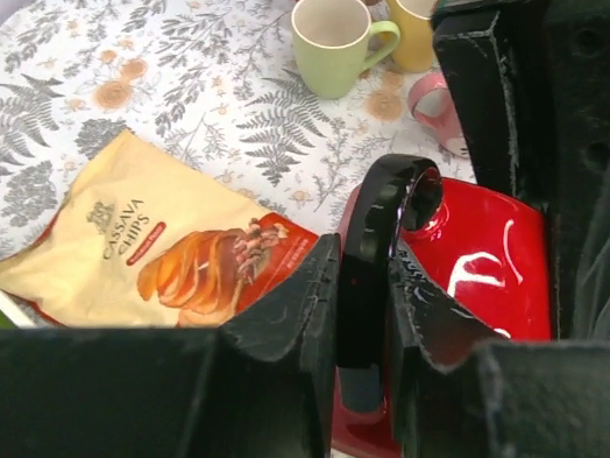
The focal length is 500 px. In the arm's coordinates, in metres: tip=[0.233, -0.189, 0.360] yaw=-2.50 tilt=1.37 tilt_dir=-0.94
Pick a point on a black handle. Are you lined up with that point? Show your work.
Black handle: at (382, 232)
Going straight down, the gripper lands at: (361, 247)
Offset right in the picture ≈ 0.004 m
Offset up in the picture ≈ -0.004 m
Picture right, in the arm's axes = (cos(yaw), sin(yaw)) = (cos(-2.50), sin(-2.50)) = (-0.801, -0.598)
Picture up, in the arm's axes = (-sin(yaw), cos(yaw)) = (0.598, -0.801)
Move = offset right × picture right + offset up × picture up = 0.004 × (-0.801, -0.598) + (-0.004) × (0.598, -0.801) = (-0.006, 0.001) m
Target = tip + move = (0.233, -0.189) + (-0.006, 0.001) = (0.227, -0.188) m
Length of the move = √((-0.006)² + 0.001²) = 0.006 m
Lined up (within 0.02 m)? 0.006 < 0.02, so yes
